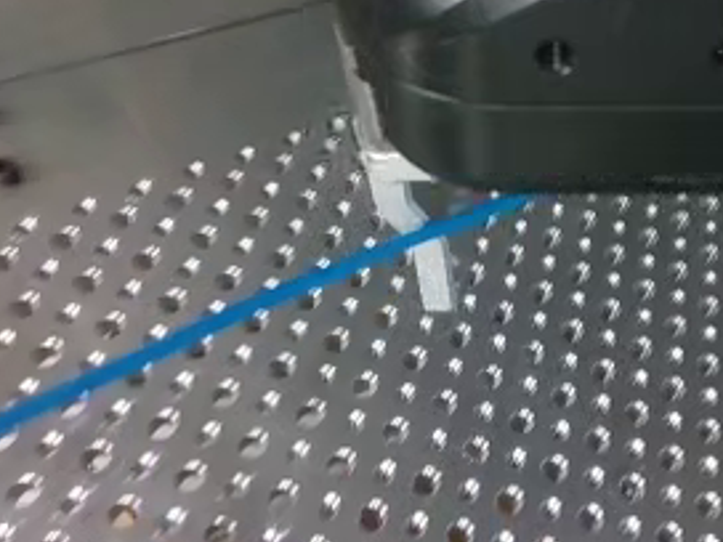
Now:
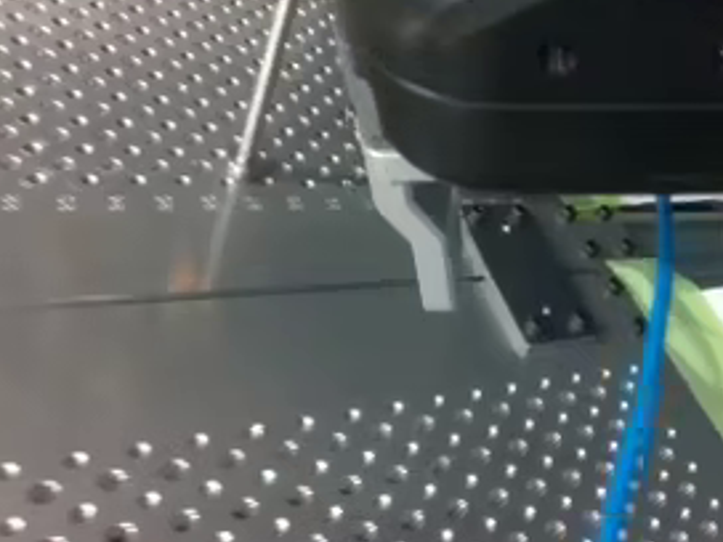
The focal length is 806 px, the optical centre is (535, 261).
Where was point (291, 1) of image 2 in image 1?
out of view
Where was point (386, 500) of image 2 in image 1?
hidden
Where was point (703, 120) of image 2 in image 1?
on the gripper
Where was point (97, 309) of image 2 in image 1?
out of view
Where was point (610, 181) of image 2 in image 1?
on the gripper
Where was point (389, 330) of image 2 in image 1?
out of view
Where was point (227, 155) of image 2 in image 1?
out of view
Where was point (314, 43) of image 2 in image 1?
out of view
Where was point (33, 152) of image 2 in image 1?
out of view
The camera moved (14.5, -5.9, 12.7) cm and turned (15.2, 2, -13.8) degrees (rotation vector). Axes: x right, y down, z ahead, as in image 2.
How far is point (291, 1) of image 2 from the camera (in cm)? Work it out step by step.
Match in image 1: out of view, so can't triangulate
Estimated depth: about 34.5 cm
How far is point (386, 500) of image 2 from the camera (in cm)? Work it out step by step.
Match in image 1: hidden, so can't triangulate
Estimated depth: about 31.8 cm
